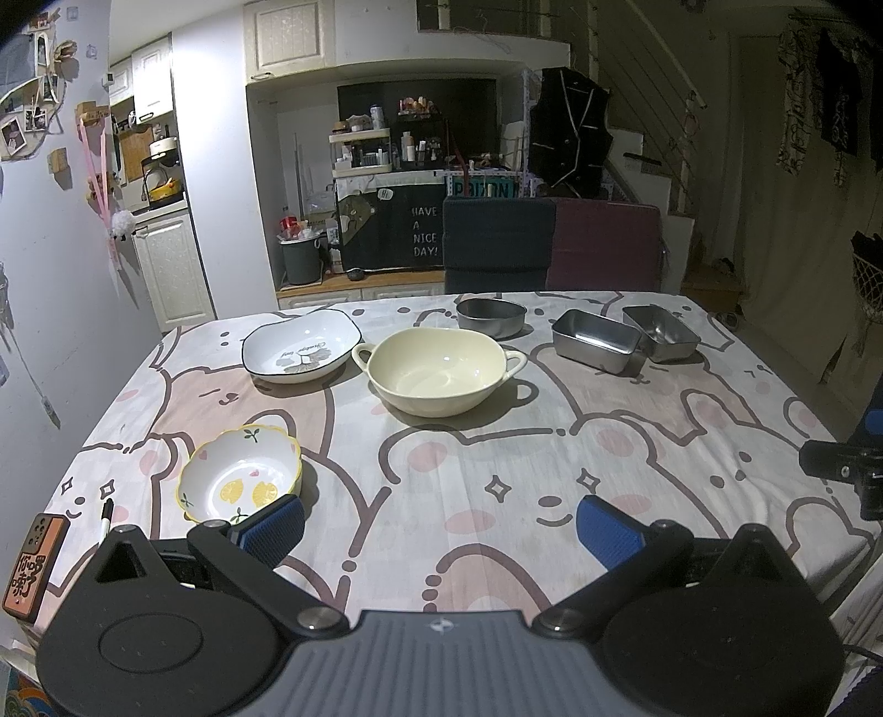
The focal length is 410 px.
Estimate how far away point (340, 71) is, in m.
1.606
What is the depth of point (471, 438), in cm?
49.3
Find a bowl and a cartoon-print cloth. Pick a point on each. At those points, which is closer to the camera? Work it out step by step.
Bowl: pixel (427, 372), depth ~ 60.3 cm
Cartoon-print cloth: pixel (446, 514), depth ~ 40.4 cm
Comparison: 40.4 < 60.3
Closer to the camera: cartoon-print cloth
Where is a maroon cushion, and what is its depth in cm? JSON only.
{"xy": [605, 245], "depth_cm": 201.3}
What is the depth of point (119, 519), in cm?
37.8
